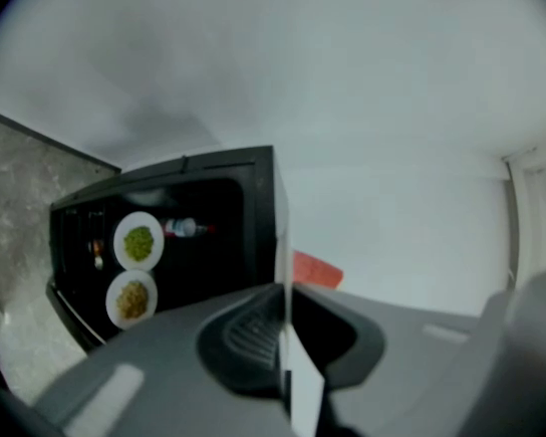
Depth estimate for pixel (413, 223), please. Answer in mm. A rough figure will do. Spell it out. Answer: Four hundred eighty-four millimetres
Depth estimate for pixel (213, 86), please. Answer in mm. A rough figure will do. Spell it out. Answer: Three hundred six millimetres
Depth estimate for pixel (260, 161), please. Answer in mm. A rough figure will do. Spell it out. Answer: One hundred fifty-three millimetres
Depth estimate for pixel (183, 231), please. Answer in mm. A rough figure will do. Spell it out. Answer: Four hundred forty-seven millimetres
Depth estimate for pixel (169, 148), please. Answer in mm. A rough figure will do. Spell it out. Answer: Five hundred sixty-eight millimetres
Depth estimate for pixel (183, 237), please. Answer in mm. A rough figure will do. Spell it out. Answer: Four hundred ninety-three millimetres
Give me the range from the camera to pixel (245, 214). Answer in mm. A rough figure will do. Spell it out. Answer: One hundred fifty-three millimetres
